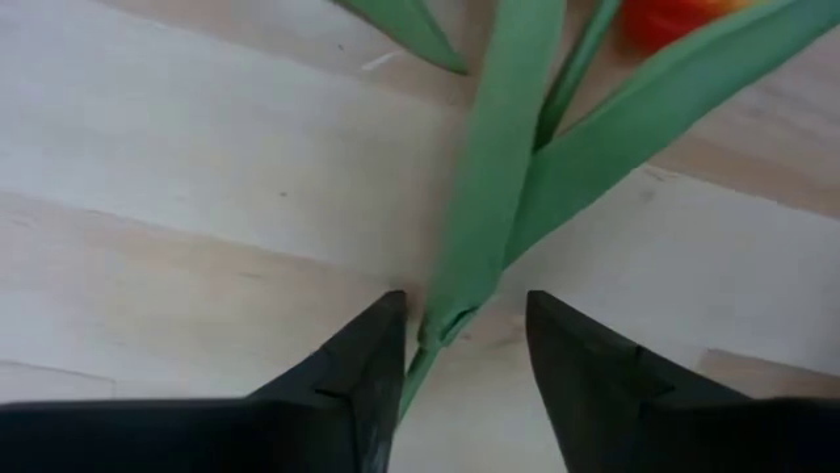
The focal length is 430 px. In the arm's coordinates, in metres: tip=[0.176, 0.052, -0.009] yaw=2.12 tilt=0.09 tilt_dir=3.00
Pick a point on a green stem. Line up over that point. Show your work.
Green stem: at (492, 171)
Where the gripper would land: (467, 310)
Error right in the picture ≈ 0.003 m
Error up in the picture ≈ 0.037 m
Picture right, in the arm's axes = (cos(yaw), sin(yaw)) = (cos(2.12), sin(2.12)) = (-0.522, 0.853)
Picture up, in the arm's axes = (-sin(yaw), cos(yaw)) = (-0.853, -0.522)
Move = error right · picture right + error up · picture up = 0.003 · (-0.522, 0.853) + 0.037 · (-0.853, -0.522) = (-0.033, -0.017) m
Goal = tip + move = (0.176, 0.052) + (-0.033, -0.017) = (0.143, 0.035) m
Length of the move = √((-0.033)² + (-0.017)²) = 0.037 m
Already lined up (within 0.02 m)? 0.037 ≥ 0.02, so no
